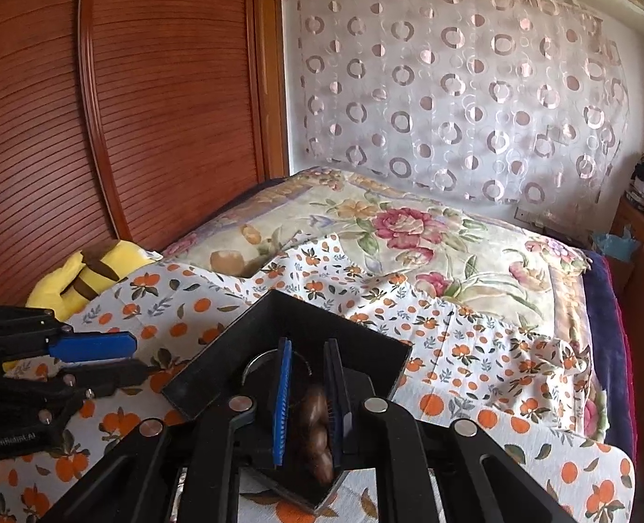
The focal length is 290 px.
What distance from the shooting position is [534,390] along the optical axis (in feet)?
1.277

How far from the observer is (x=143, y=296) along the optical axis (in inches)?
12.65

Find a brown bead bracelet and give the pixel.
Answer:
(316, 435)

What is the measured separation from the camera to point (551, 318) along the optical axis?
2.013ft

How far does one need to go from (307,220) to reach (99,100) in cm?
79.9

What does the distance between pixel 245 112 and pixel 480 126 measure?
4.500 ft

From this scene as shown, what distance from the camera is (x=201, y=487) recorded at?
45mm

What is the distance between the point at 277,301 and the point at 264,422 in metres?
0.171

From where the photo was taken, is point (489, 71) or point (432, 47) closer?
point (489, 71)

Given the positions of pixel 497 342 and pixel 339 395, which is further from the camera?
pixel 497 342

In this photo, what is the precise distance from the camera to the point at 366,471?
16.5 cm

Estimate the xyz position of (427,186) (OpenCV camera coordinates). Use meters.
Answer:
(0.726, -0.519, 1.860)

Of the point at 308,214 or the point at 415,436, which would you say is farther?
the point at 308,214

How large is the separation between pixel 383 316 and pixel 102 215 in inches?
34.05

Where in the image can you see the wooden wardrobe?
[49,123]

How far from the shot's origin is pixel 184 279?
34.7 centimetres

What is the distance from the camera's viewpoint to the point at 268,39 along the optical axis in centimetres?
158.8

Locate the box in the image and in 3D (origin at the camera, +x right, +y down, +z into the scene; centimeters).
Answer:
(214, 374), at (-8.2, 8.5, 19.9)

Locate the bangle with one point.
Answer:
(257, 363)

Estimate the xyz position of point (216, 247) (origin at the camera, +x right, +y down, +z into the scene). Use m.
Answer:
(-0.297, -0.043, 0.783)

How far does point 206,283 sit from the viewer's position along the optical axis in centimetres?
34.1
